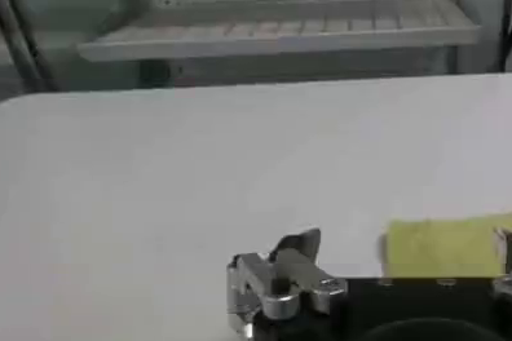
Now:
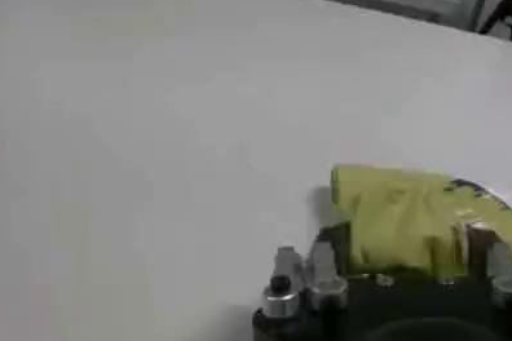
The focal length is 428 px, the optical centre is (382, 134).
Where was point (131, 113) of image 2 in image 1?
[169, 328]
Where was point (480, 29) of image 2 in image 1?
[503, 43]
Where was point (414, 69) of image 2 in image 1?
[474, 144]
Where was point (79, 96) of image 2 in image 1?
[106, 319]
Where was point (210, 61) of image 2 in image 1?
[246, 210]
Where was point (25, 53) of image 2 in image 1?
[40, 268]
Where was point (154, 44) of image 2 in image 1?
[181, 204]
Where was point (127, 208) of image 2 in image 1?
out of view
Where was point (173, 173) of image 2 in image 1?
out of view
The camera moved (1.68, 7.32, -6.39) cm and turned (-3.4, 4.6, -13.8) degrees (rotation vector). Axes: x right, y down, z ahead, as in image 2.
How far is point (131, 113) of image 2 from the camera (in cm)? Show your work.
Same point in image 1: (169, 328)
Lens distortion: small
With the camera's turn undone = (169, 328) rotated by (3.4, -4.6, 13.8) degrees = (91, 245)
Shift in y = 245 - 113 = 132 px
Pixels from centre = 245 - 134 = 111 px
Depth = (focal length * move down - pixels from centre * move ahead) / shift = (428 * 7.32 - 111 * (-6.39)) / 132 = (3132.96 - (-709.29)) / 132 = 3842.25 / 132 = 29.1 cm
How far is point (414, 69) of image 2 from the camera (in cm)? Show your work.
Same point in image 1: (474, 144)
Lens distortion: small
With the camera's turn undone = (474, 144) rotated by (3.4, -4.6, 13.8) degrees = (437, 136)
Shift in y = 136 - 69 = 67 px
Pixels from centre = 136 - 134 = 2 px
Depth = (focal length * move down - pixels from centre * move ahead) / shift = (428 * 7.32 - 2 * (-6.39)) / 67 = (3132.96 - (-12.78)) / 67 = 3145.74 / 67 = 47.0 cm
